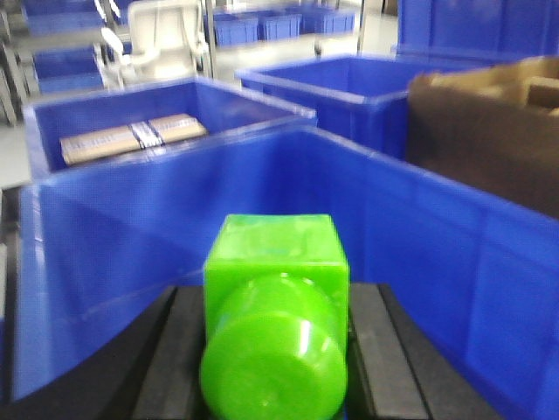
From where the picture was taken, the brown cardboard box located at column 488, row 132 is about 522 mm away.
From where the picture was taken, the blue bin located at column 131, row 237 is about 487 mm away.
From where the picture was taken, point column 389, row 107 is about 647 mm away.
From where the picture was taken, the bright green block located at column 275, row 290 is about 89 mm away.
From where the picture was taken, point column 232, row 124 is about 811 mm away.
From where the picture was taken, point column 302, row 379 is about 79 mm away.
